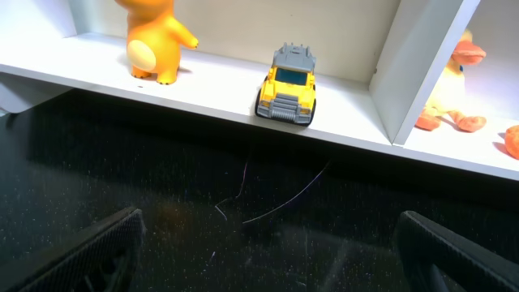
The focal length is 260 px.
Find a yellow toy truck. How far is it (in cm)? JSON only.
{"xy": [289, 85], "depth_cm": 26.7}
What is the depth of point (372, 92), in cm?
39.4
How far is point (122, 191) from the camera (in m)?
0.308
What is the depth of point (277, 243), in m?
0.273
